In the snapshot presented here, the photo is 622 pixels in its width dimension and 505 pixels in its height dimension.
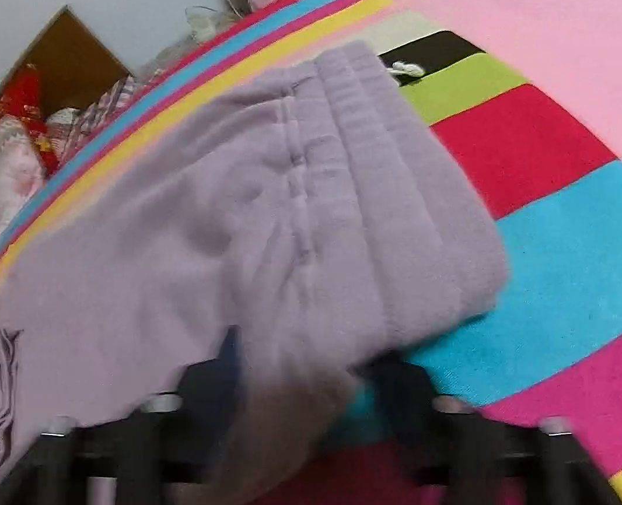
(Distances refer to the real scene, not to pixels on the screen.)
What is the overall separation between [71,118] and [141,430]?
5.728ft

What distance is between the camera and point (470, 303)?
0.310ft

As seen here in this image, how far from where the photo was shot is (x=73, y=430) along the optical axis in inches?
2.39

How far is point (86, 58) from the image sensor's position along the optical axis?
119.4 cm

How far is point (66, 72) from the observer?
47.01 inches

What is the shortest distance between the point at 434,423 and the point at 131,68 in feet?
5.759

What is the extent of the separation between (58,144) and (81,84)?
34.6 cm

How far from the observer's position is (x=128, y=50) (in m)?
1.267

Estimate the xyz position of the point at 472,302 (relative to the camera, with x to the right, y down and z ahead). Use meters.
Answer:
(0.046, 0.014, 0.094)

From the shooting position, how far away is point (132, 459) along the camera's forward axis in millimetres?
53

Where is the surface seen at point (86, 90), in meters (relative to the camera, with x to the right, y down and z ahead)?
(-1.028, -0.748, 1.300)

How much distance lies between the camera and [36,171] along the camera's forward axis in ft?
3.280

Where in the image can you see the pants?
(241, 213)

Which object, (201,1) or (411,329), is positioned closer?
(411,329)

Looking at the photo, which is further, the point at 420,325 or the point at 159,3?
the point at 159,3

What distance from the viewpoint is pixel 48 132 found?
114.2 centimetres

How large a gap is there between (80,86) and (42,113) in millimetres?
249
